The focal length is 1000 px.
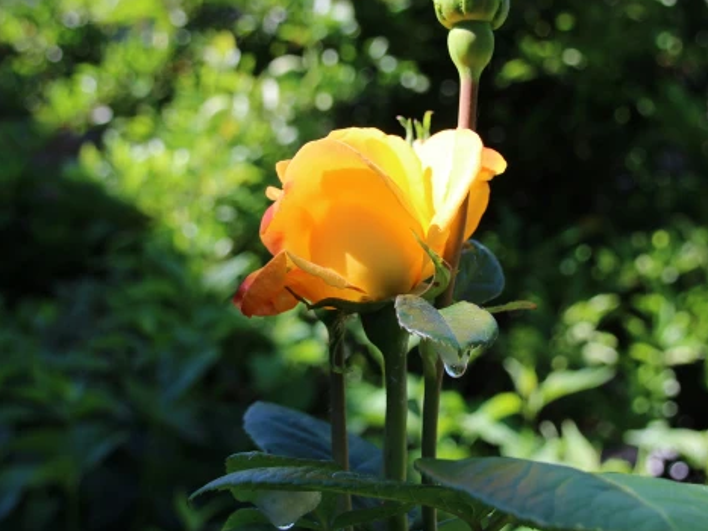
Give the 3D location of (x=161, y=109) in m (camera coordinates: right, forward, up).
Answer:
(-0.42, 2.23, 0.34)

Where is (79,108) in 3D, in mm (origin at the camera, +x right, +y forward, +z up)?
(-593, 2193, 340)

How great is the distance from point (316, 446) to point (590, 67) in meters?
1.85

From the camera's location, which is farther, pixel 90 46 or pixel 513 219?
pixel 90 46

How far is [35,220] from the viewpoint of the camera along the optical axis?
204 centimetres

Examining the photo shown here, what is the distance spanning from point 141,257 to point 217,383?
30cm

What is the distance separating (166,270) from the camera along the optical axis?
163 cm

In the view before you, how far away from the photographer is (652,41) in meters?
2.13

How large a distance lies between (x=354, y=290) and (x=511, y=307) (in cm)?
8

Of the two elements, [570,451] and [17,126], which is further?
[17,126]

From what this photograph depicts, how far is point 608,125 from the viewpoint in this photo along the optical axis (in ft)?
7.61

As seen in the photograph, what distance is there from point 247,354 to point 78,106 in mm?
865

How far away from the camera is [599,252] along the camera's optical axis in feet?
6.82

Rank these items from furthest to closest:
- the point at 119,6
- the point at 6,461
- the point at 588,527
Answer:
the point at 119,6
the point at 6,461
the point at 588,527

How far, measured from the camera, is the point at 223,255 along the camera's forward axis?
5.57 feet

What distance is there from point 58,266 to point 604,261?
1115 millimetres

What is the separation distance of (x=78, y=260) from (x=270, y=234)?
1775 mm

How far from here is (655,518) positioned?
0.27m

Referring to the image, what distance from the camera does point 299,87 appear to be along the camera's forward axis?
1.92 m

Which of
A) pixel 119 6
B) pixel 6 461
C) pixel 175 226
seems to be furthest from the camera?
pixel 119 6

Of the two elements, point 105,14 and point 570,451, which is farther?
point 105,14

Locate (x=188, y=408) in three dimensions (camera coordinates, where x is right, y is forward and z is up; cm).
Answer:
(-21, 130, -19)

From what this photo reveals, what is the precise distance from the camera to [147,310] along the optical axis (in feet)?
4.86
